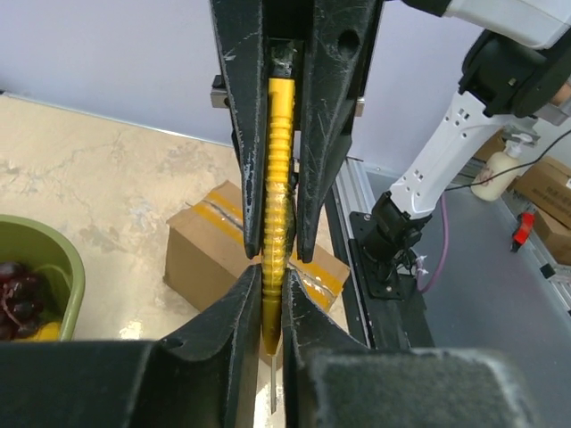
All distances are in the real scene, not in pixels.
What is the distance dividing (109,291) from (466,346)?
57.6 cm

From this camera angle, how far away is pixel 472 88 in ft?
1.40

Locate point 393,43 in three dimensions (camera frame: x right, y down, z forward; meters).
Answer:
(0.199, -0.340, 0.674)

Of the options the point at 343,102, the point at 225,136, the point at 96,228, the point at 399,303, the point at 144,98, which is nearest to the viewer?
the point at 343,102

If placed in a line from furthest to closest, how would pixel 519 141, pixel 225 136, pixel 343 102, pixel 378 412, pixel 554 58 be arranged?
pixel 519 141
pixel 225 136
pixel 554 58
pixel 343 102
pixel 378 412

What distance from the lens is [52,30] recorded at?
24.04 inches

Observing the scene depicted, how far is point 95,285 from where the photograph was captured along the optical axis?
1.506ft

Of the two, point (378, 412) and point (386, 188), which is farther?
point (386, 188)

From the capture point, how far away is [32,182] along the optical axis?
1.740 ft

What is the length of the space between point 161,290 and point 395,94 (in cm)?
61.5

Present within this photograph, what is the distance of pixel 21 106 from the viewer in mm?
627

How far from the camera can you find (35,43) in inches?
24.61

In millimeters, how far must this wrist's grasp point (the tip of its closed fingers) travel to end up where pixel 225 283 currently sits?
267

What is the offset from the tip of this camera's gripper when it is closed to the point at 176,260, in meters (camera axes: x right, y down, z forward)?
(-0.137, 0.031, 0.289)

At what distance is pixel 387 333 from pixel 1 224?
521 mm

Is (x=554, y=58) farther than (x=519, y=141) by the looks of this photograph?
No

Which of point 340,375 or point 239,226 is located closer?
point 340,375

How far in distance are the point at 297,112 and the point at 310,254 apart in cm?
5.5

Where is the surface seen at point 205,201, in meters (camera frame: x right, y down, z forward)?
(-0.106, -0.020, 0.432)

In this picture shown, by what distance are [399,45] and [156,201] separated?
1.794 ft

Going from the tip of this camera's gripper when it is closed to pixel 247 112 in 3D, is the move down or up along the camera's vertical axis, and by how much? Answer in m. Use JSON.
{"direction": "up", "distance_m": 0.062}

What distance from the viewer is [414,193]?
0.53 m

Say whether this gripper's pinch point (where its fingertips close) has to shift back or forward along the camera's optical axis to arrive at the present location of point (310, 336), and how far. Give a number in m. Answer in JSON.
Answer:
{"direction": "back", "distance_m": 0.071}

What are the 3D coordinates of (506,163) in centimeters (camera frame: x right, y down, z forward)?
(54.3, -13.4, 86.9)

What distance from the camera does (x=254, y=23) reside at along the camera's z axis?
0.12 metres

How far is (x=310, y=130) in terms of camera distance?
0.406 feet

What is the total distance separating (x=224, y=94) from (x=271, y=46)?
57 millimetres
